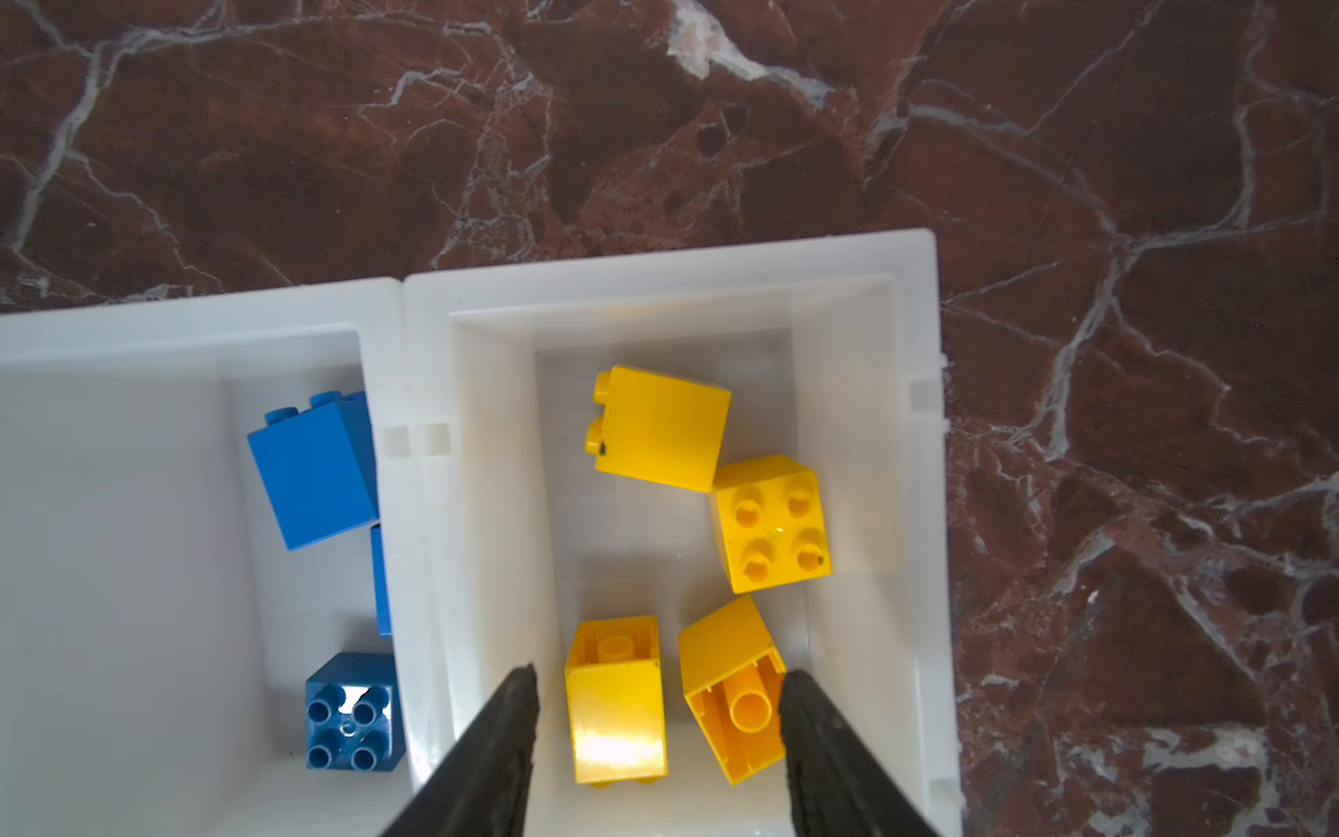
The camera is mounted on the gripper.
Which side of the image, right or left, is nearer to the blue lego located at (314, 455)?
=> left
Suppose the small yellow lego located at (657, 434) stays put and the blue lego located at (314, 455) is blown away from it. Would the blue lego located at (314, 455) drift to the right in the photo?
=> no
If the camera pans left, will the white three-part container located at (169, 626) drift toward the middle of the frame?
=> yes
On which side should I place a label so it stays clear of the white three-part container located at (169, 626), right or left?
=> right
